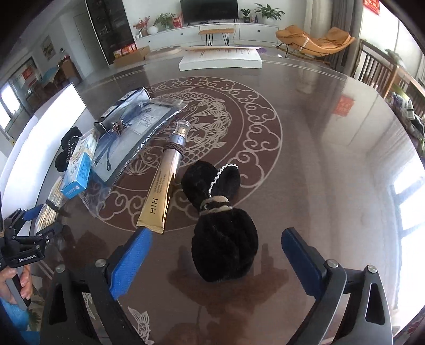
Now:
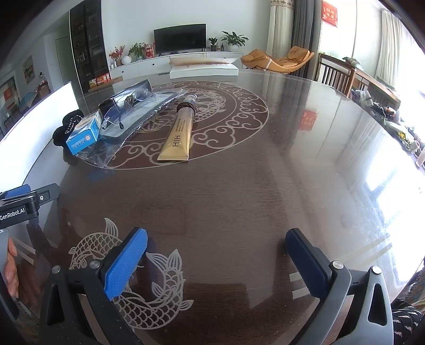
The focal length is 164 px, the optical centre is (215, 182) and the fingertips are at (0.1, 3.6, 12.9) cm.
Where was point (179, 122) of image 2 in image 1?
[159, 177]
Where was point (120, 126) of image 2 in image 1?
[107, 166]
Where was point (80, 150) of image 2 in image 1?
[73, 196]
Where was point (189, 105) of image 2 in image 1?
[174, 146]
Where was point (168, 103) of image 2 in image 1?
[161, 127]
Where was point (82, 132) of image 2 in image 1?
[72, 183]
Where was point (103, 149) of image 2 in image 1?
[97, 189]
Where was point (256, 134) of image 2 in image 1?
[249, 197]
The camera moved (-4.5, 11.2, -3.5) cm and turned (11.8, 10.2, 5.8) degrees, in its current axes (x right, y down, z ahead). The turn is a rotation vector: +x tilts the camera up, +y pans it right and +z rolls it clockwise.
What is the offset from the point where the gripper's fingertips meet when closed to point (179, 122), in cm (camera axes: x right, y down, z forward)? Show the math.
Same point in image 1: (159, 177)
Lens distortion: small
Without the rotation = (159, 177) rotated by (-11.8, -10.2, -5.8) degrees = (124, 220)
Disparity in y = 220 − 122 = 98 px
Pixels from centre = 220 − 182 = 38 px
Depth = (focal length × move down − pixels from centre × move ahead) / disparity = (164 × 11.2 − 38 × (-3.5)) / 98 = (1836.8 − (-133)) / 98 = 1969.8 / 98 = 20.1 cm
Right of the camera ≈ -4.7 cm
Down from the camera ≈ -7.9 cm
From the fingertips = (right, down, depth) − fingertips = (-4.7, -7.9, 20.1) − (0.1, 3.6, 12.9) = (-4.8, -11.5, 7.2) cm
Is that point where the fingertips would close? no
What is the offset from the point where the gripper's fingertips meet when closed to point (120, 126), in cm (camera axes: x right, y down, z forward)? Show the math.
Same point in image 1: (107, 166)
Lens distortion: too large to triangulate
Depth by eye ≈ 19.7 cm
Right of the camera ≈ -13.5 cm
Down from the camera ≈ -8.1 cm
From the fingertips = (right, down, depth) − fingertips = (-13.5, -8.1, 19.7) − (0.1, 3.6, 12.9) = (-13.6, -11.7, 6.8) cm
Is that point where the fingertips would close? no
